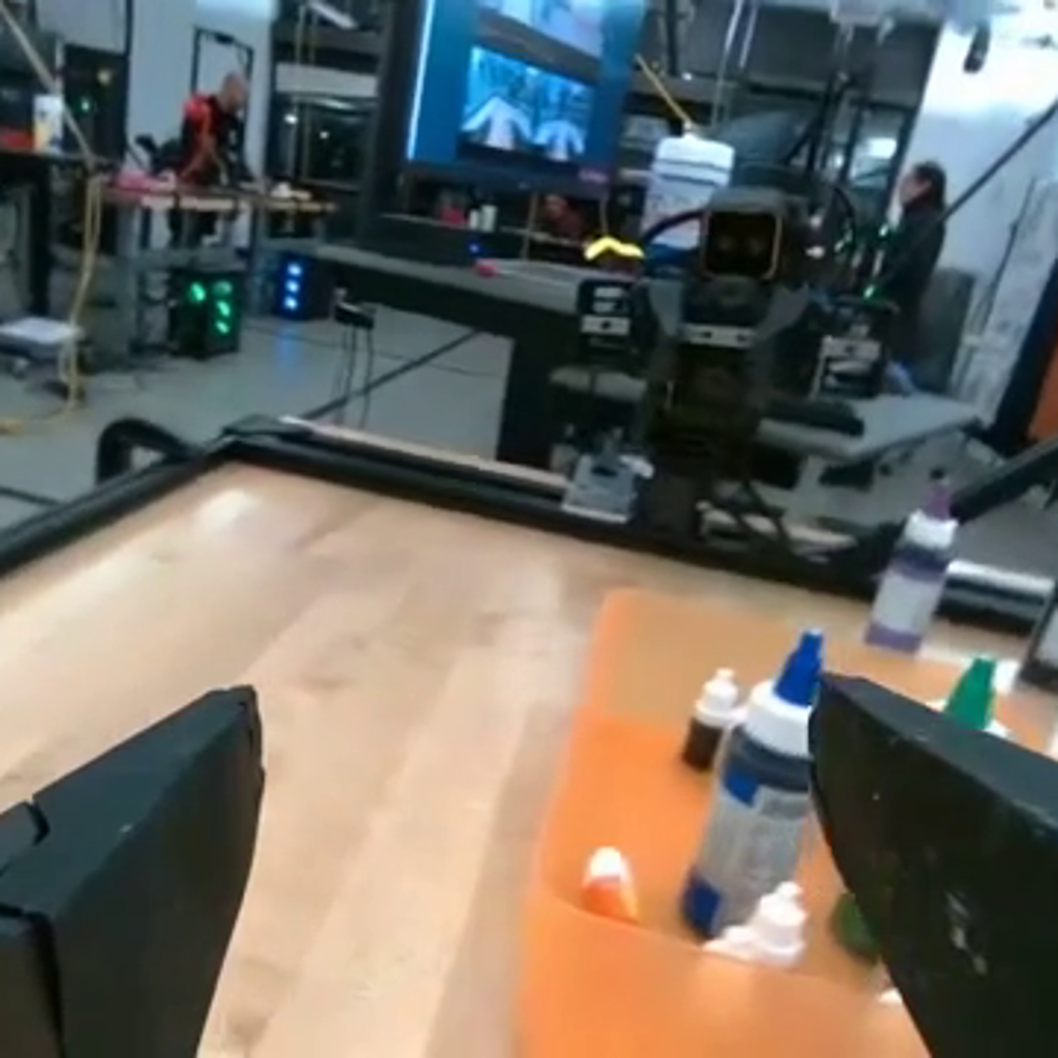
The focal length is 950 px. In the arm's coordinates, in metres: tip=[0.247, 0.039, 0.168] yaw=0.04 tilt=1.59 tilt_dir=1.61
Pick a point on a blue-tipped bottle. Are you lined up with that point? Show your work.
Blue-tipped bottle: at (765, 792)
Spot straight below the gripper: below the image
Gap right in the image ~ 0.117 m
Gap up in the image ~ 0.178 m
Image right, in the arm's axes = (cos(yaw), sin(yaw)) = (cos(0.04), sin(0.04)) = (0.999, 0.040)
Image up, in the arm's axes = (-sin(yaw), cos(yaw)) = (-0.040, 0.999)
Move = gap right * image right + gap up * image up = 0.117 * (0.999, 0.040) + 0.178 * (-0.040, 0.999) = (0.110, 0.183) m
Target = tip + move = (0.247, 0.039) + (0.110, 0.183) = (0.357, 0.222) m
Length of the move = sqrt(0.110**2 + 0.183**2) = 0.214 m
Lined up (within 0.02 m)? 0.214 >= 0.02, so no
